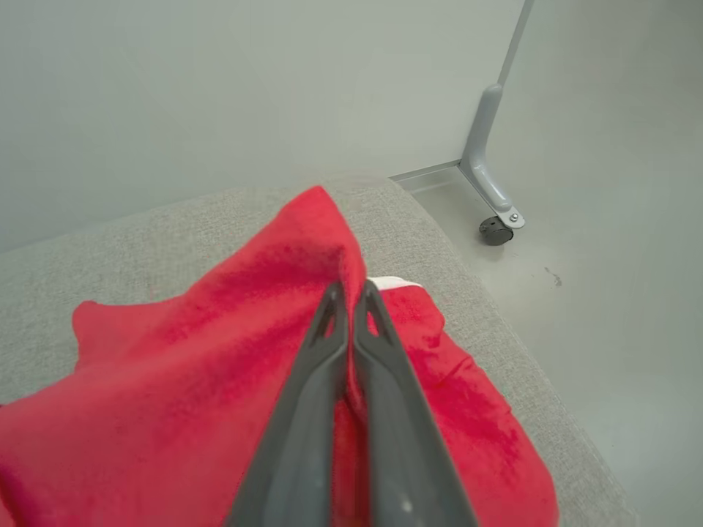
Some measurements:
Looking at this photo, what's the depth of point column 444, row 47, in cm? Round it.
Around 58 centimetres.
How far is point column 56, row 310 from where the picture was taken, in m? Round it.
Roughly 0.23 metres from the viewpoint.
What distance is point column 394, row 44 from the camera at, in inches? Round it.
Somewhere near 21 inches.
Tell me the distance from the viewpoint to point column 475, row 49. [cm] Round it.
60 centimetres from the camera.
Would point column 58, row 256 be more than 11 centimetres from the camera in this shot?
yes
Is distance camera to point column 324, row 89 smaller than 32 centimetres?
no
